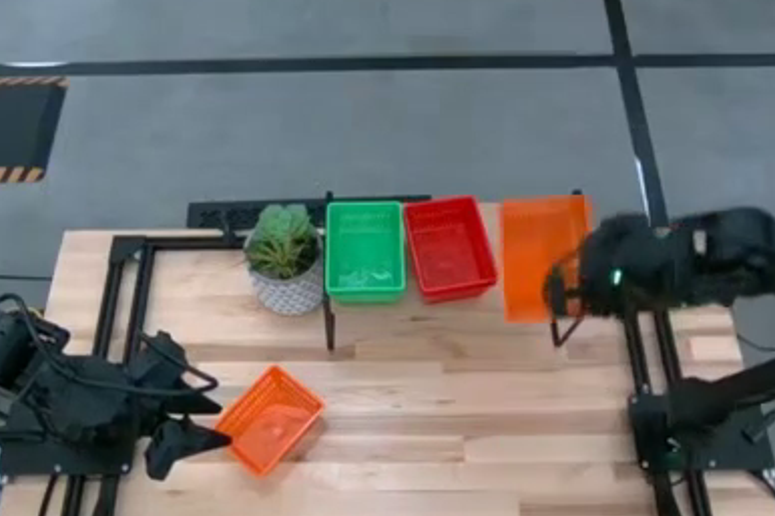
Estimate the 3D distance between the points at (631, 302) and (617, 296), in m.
0.02
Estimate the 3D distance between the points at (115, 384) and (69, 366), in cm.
4.3
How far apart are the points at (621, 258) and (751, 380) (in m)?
0.35
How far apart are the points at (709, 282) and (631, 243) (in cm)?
7.6
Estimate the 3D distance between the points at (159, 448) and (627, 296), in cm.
51.6
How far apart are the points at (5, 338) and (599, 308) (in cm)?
62.3
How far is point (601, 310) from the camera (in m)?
0.73
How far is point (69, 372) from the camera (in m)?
0.57
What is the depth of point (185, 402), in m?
0.76
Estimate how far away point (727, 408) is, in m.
0.86
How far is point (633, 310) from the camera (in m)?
0.71
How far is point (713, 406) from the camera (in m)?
0.86
